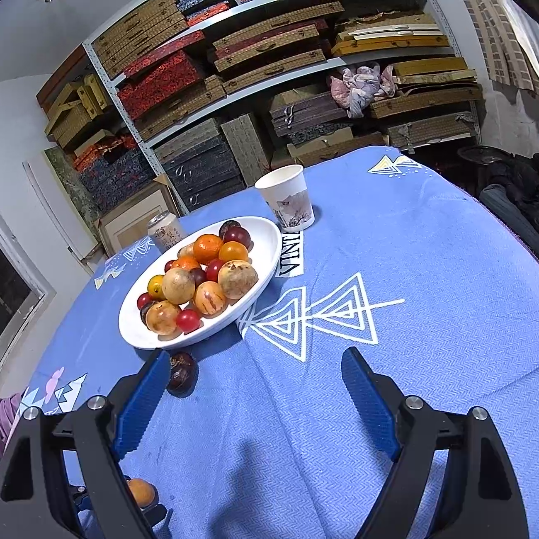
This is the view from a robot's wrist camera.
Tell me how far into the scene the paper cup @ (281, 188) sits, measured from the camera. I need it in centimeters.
31.7 cm
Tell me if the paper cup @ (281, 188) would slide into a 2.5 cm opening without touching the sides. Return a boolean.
false
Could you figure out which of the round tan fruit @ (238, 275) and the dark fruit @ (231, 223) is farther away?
the dark fruit
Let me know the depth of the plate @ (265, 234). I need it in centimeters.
34.9 cm
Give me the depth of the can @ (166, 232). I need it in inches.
17.2 in
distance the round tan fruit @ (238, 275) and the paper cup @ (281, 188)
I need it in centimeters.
13.8 cm
